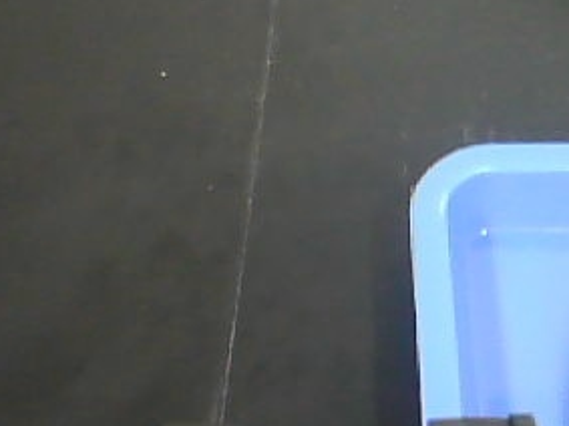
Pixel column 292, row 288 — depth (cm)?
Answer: Close to 40.5 cm.
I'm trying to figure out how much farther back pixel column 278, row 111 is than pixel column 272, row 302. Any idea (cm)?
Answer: My estimate is 6.4 cm.
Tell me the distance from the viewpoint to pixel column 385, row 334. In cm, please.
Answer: 38.8 cm.
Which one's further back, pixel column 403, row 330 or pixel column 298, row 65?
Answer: Farther: pixel column 298, row 65
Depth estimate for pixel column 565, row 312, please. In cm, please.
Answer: Roughly 39.0 cm.
